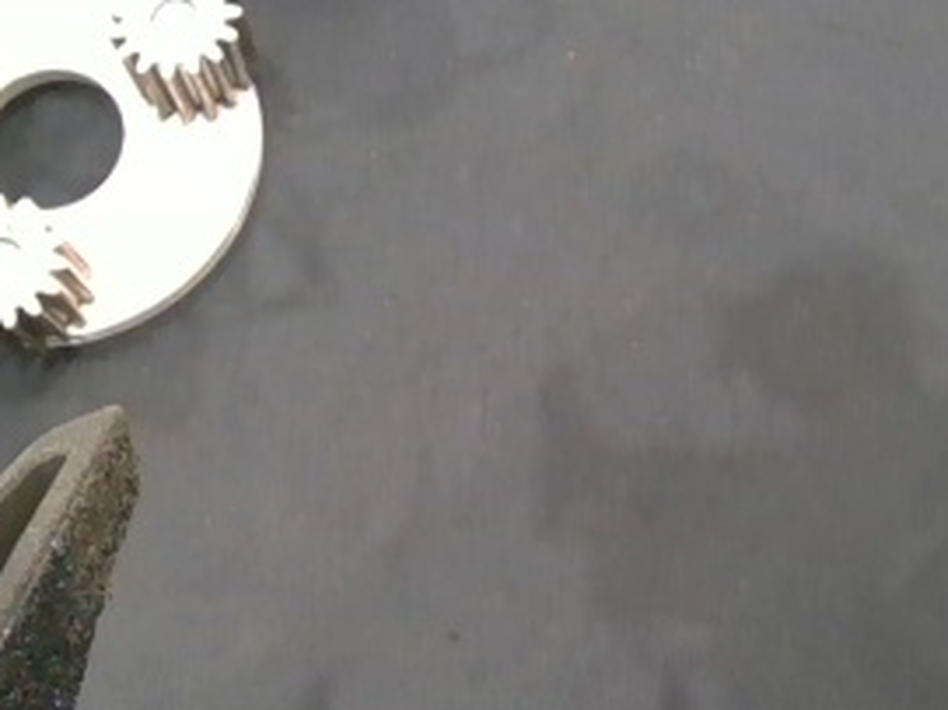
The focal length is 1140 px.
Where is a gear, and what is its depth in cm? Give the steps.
Pixel: (180, 33)
Opposite edges: (116, 48), (244, 30)
Size in pixels = √((244 − 116)² + (48 − 30)²) = 129 px
True size ≈ 4.1 cm
Distance from the camera = focal length × true size ÷ size in pixels = 1140 × 4.1 ÷ 129 = 36.2 cm
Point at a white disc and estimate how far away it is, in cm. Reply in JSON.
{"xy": [15, 33], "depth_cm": 37.3}
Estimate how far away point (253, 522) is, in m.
0.352
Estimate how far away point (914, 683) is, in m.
0.340
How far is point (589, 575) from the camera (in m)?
0.348
